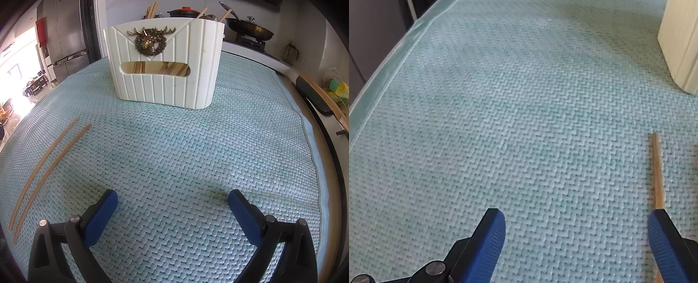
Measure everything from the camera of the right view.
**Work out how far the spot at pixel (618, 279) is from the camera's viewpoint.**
About 16.4 centimeters from the camera.

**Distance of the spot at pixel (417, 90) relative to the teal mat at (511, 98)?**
Somewhere around 11.4 centimeters.

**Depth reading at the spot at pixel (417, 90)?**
Maybe 29.9 centimeters.

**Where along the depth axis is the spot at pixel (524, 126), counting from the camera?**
I'd estimate 25.1 centimeters.

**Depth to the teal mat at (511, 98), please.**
Looks like 27.5 centimeters.

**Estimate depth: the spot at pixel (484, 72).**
The camera is 30.1 centimeters from the spot at pixel (484, 72).

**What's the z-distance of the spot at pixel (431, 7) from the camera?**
The spot at pixel (431, 7) sits about 42.9 centimeters away.

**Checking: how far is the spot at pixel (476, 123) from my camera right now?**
That's 25.8 centimeters.

